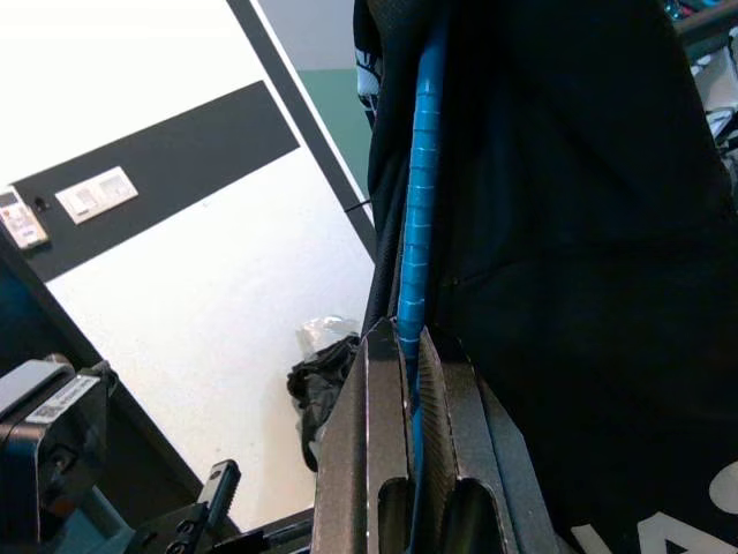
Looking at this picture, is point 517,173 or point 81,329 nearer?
point 517,173

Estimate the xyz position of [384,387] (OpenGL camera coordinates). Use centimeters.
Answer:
(0.2, -2.0, -8.0)

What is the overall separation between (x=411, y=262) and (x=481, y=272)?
0.082 feet

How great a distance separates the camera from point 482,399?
7.7cm

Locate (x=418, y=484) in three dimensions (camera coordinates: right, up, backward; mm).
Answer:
(8, -34, -74)

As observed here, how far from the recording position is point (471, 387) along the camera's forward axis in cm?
7.9

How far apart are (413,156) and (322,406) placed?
0.994m

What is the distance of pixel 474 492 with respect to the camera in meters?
0.065

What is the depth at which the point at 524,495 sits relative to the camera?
2.54 inches

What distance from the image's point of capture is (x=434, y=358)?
3.48 inches

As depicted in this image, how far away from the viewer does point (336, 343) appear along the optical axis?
1112 millimetres

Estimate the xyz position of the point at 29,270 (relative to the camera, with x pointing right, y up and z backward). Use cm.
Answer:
(-69.8, -0.3, -94.7)

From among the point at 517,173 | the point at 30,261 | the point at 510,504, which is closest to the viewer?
the point at 510,504

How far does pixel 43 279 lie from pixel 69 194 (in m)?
0.186

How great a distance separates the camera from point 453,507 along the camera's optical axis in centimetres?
6.7

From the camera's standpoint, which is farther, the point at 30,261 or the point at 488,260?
the point at 30,261

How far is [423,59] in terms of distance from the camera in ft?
0.311

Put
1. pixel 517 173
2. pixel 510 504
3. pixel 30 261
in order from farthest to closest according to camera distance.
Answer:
pixel 30 261 → pixel 517 173 → pixel 510 504

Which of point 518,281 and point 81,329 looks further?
point 81,329

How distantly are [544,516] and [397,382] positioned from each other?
30mm

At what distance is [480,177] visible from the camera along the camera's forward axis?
0.111m
